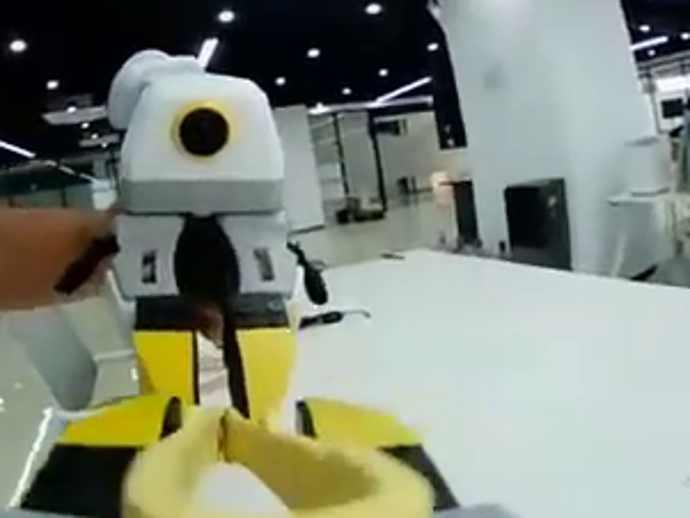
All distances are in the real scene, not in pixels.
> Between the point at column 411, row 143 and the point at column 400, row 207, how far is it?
Roughly 0.73m
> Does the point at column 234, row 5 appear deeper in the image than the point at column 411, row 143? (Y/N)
N
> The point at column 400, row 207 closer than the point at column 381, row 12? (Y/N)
N
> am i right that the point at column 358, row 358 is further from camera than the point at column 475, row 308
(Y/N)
N
